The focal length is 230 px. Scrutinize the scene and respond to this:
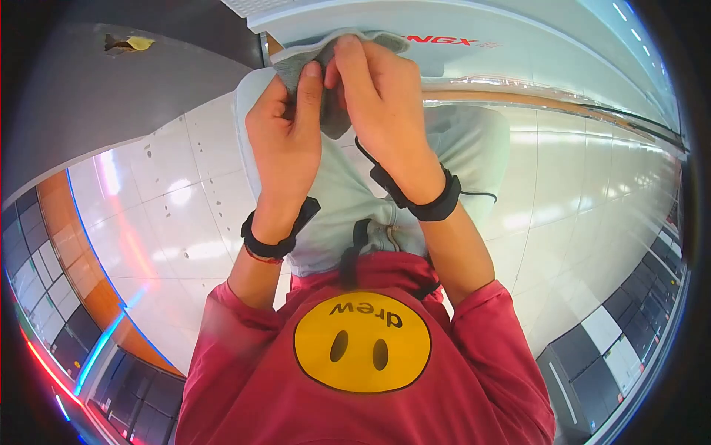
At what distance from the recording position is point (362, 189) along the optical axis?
0.42 m

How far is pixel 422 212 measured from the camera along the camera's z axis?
22.7cm

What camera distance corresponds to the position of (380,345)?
23.6 cm

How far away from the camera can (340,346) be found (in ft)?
0.76

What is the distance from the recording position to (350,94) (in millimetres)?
154

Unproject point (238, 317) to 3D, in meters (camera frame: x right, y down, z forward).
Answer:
(-0.149, 0.141, 0.258)

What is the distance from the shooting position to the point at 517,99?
0.75 meters

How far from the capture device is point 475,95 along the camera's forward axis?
77.8 cm

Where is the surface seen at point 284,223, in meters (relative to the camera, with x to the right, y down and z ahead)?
(-0.067, 0.011, 0.229)

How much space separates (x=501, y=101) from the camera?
0.77m

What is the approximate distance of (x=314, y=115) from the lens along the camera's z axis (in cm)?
18.3

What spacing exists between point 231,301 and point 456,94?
1021 millimetres

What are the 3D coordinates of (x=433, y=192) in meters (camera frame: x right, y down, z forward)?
(0.080, -0.020, 0.206)
